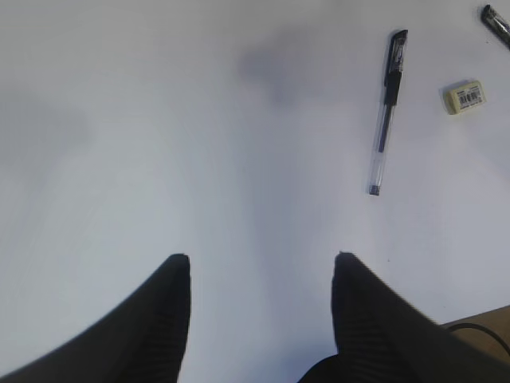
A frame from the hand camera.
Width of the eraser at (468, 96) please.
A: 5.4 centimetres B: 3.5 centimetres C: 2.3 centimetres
C
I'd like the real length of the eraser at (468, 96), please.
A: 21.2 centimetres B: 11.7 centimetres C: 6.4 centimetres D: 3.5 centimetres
D
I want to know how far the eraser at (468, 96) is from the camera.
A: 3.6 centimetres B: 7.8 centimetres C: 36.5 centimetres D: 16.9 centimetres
C
